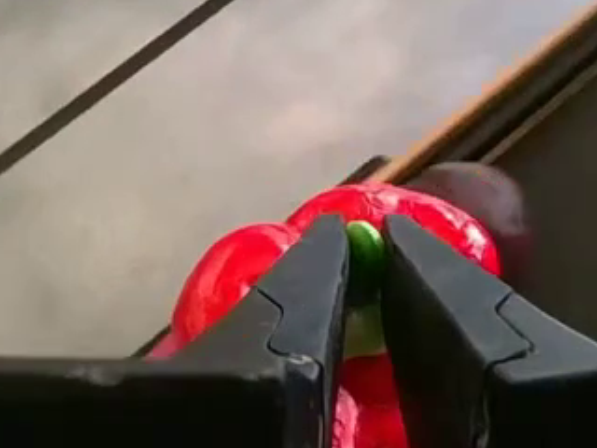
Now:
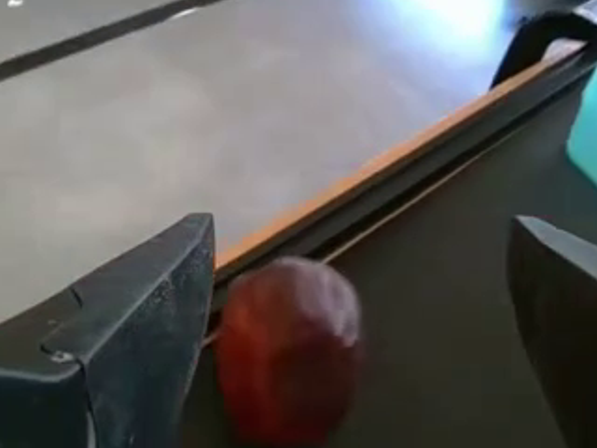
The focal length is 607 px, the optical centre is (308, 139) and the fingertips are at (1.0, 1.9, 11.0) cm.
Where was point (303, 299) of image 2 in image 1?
[461, 203]
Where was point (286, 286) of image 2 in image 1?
[444, 194]
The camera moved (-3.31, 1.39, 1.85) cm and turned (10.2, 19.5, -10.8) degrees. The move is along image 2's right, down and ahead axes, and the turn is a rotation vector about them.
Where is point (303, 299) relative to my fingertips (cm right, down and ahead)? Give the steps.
Match in image 1: (461, 203)
Lens distortion: small
With the camera's turn undone = (461, 203) rotated by (-10.2, -19.5, 10.8) degrees = (228, 322)
Parallax in x = 228 - 303 = -75 px
Pixels from centre = 228 - 308 = -80 px
Depth = (focal length * move right - pixels from centre * move ahead) / parallax = (607 * (-3.31) - (-80) * 1.85) / (-75) = (-2009.17 - (-148)) / (-75) = -1861.17 / (-75) = 24.8 cm
Right of the camera = (x - centre x) * depth / focal length = (303 - 308) * 24.8 / 607 = -0.2 cm
Down from the camera = (y - centre y) * depth / focal length = (299 - 139) * 24.8 / 607 = 6.5 cm
Offset = (right, down, depth) - fingertips = (-0.2, 6.5, 24.8) - (1.0, 1.9, 11.0) = (-1.2, 4.6, 13.8) cm
Is that point where the fingertips would close? no
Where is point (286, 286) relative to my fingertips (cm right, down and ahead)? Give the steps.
Match in image 1: (444, 194)
Lens distortion: small
With the camera's turn undone = (444, 194) rotated by (-10.2, -19.5, 10.8) degrees = (213, 310)
Parallax in x = 213 - 286 = -73 px
Pixels from centre = 213 - 308 = -95 px
Depth = (focal length * move right - pixels from centre * move ahead) / parallax = (607 * (-3.31) - (-95) * 1.85) / (-73) = (-2009.17 - (-175.75)) / (-73) = -1833.42 / (-73) = 25.1 cm
Right of the camera = (x - centre x) * depth / focal length = (286 - 308) * 25.1 / 607 = -0.9 cm
Down from the camera = (y - centre y) * depth / focal length = (286 - 139) * 25.1 / 607 = 6.1 cm
Offset = (right, down, depth) - fingertips = (-0.9, 6.1, 25.1) - (1.0, 1.9, 11.0) = (-1.9, 4.2, 14.1) cm
Is that point where the fingertips would close? no
